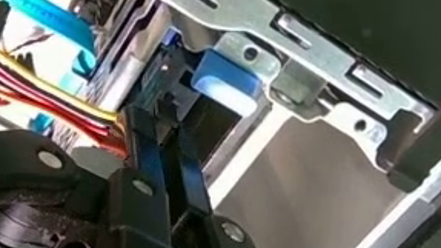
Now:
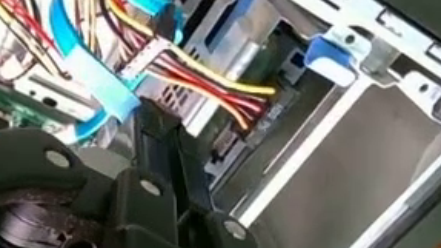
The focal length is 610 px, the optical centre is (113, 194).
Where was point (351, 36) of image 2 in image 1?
[250, 49]
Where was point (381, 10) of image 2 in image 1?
[277, 11]
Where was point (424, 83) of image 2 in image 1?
[360, 119]
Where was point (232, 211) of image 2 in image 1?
out of view
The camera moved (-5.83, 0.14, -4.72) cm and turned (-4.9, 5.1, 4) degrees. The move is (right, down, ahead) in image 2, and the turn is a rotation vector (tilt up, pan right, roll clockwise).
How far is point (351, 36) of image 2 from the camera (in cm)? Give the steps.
Match in image 1: (250, 49)
Lens distortion: small
Without the rotation = (250, 49) rotated by (4.9, -5.1, -4) degrees = (184, -12)
Parallax in x = 184 - 351 = -167 px
Pixels from centre = 184 - 113 = 71 px
Depth = (focal length * move right - pixels from centre * move ahead) / parallax = (610 * (-5.83) - 71 * (-4.72)) / (-167) = (-3556.3 - (-335.12)) / (-167) = -3221.18 / (-167) = 19.3 cm
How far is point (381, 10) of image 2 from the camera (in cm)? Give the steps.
Match in image 1: (277, 11)
Lens distortion: small
Without the rotation = (277, 11) rotated by (4.9, -5.1, -4) degrees = (209, -53)
Parallax in x = 209 - 381 = -172 px
Pixels from centre = 209 - 113 = 96 px
Depth = (focal length * move right - pixels from centre * move ahead) / parallax = (610 * (-5.83) - 96 * (-4.72)) / (-172) = (-3556.3 - (-453.12)) / (-172) = -3103.18 / (-172) = 18.0 cm
